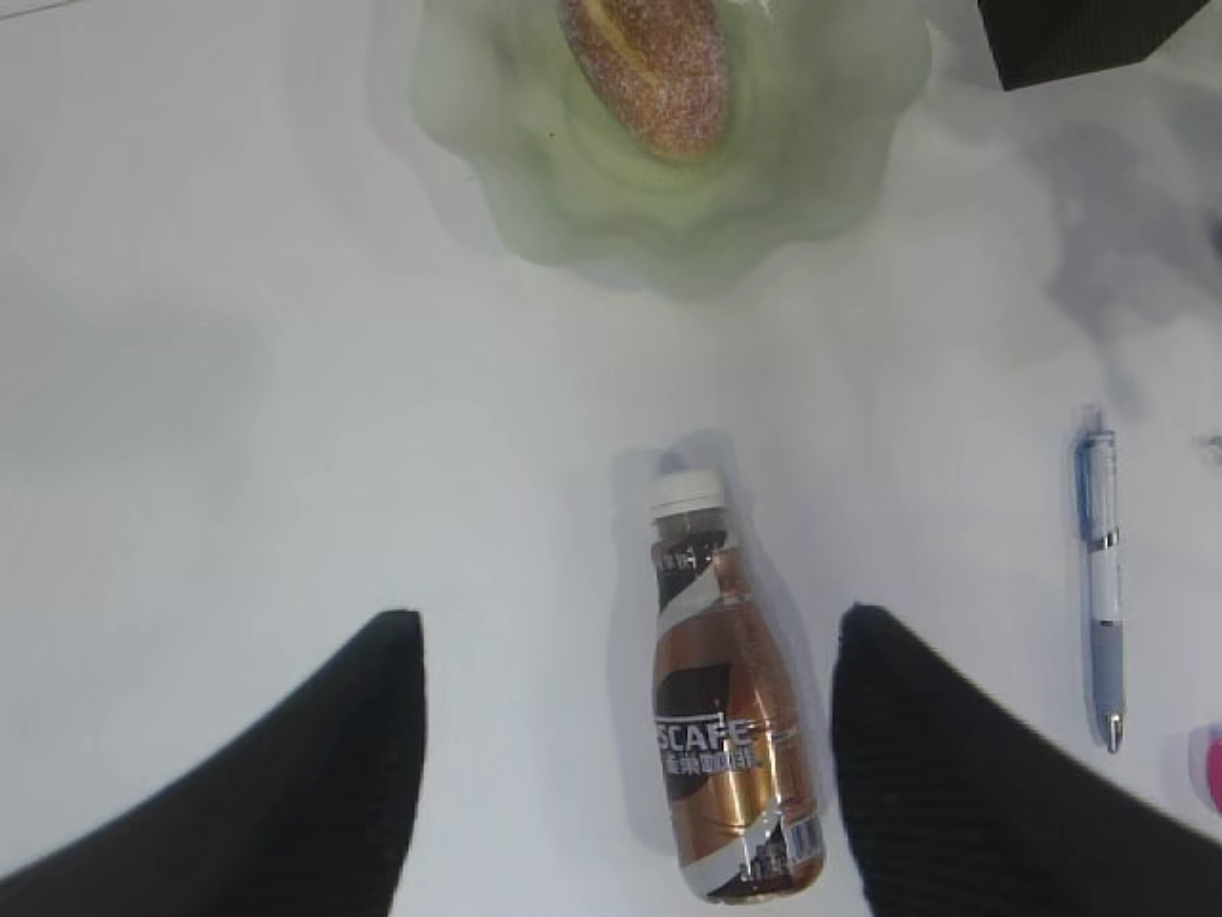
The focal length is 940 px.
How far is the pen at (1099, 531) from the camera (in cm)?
41.1
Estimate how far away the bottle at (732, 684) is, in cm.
38.4
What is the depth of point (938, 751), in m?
0.088
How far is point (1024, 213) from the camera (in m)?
0.446
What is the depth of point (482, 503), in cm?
42.7
